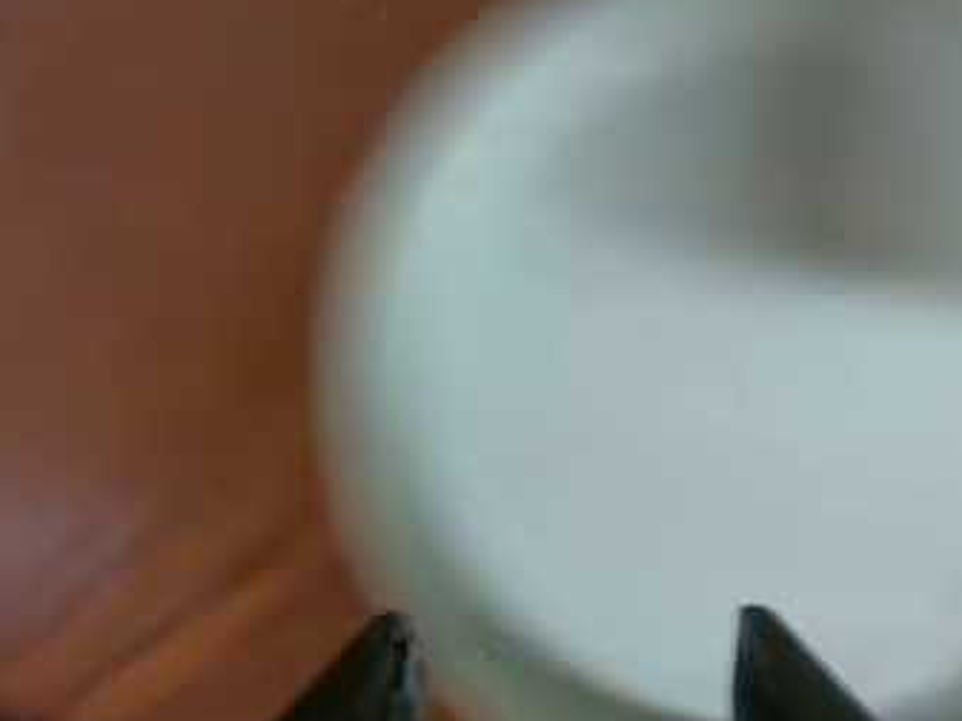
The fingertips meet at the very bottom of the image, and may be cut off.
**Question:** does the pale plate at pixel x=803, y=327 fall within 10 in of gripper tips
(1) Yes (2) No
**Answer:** (1) Yes

